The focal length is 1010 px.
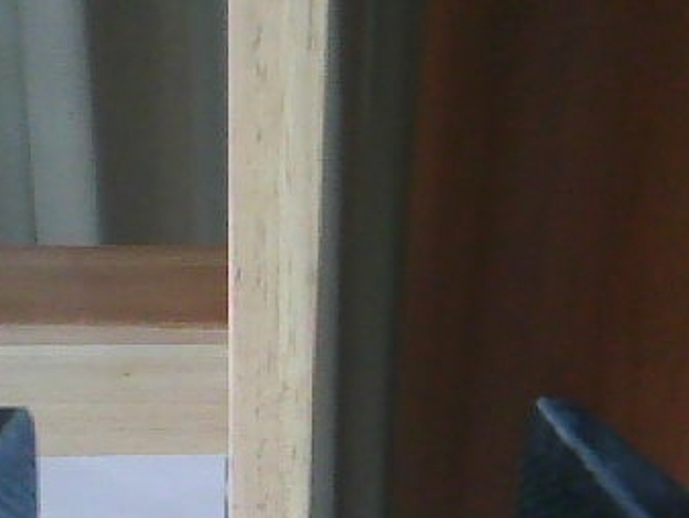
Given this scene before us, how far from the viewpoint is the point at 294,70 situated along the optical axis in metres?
0.139

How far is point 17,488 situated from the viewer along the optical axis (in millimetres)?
113

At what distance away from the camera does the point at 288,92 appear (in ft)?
0.461

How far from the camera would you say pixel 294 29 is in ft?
0.450

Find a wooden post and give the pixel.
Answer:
[280, 180]

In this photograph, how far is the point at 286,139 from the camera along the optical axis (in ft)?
0.470

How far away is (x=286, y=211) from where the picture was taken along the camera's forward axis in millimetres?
148
